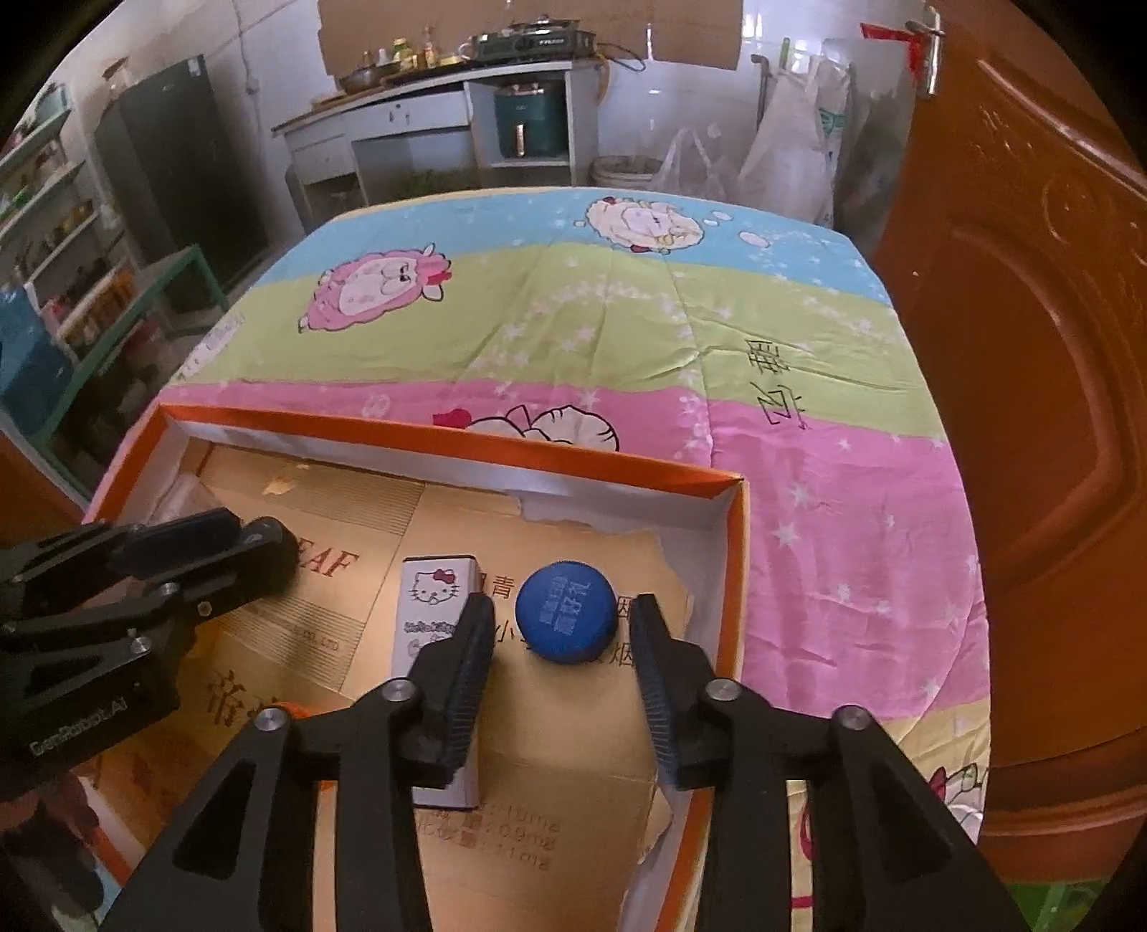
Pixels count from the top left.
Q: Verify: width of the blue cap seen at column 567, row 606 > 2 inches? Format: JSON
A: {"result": false}
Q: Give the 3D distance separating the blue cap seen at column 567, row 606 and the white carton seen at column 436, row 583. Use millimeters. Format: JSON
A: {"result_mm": 41}
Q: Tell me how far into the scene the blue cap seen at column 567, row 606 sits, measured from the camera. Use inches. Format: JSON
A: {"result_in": 4.7}
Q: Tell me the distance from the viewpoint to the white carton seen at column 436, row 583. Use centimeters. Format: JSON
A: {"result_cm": 12.9}
